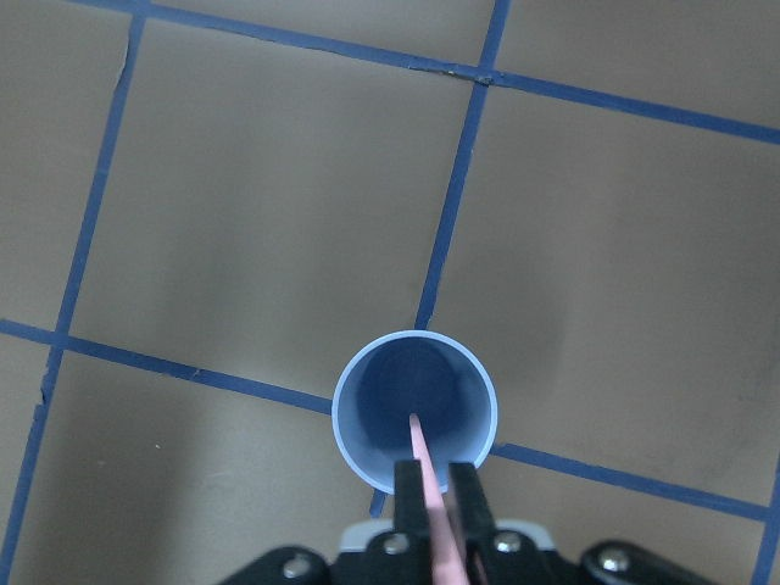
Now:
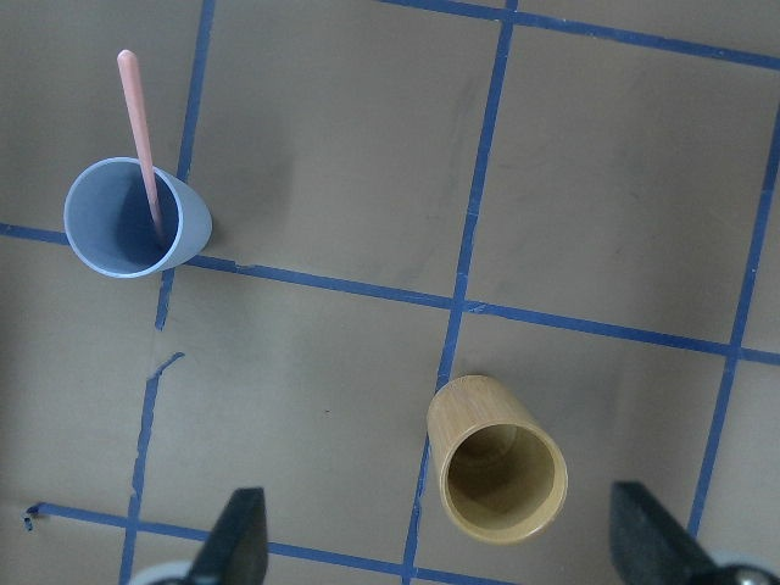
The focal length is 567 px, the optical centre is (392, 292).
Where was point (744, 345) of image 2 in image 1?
out of view
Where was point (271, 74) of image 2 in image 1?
[545, 206]
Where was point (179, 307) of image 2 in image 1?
hidden
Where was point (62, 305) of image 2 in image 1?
[252, 475]
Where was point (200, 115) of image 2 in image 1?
[451, 250]
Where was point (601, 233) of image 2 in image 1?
out of view
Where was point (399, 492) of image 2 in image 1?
out of view
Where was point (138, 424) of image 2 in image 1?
out of view
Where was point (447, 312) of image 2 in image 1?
[761, 526]
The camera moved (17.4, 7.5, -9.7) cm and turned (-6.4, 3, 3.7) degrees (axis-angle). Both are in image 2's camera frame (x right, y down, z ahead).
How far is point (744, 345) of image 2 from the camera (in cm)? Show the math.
Match in image 1: out of view, so can't triangulate
Depth by eye ≈ 47.3 cm
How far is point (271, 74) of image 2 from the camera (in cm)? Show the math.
Match in image 1: (545, 206)
Lens distortion: small
With the camera's turn undone = (545, 206) rotated by (6.4, -3, -3.7) degrees = (509, 132)
Shift in x = 509 − 271 = 238 px
Pixels from centre = 509 − 392 = 117 px
Depth = (focal length × move right − pixels from centre × move ahead) / shift = (567 × 17.4 − 117 × (-9.7)) / 238 = (9865.8 − (-1134.9)) / 238 = 11000.7 / 238 = 46.2 cm
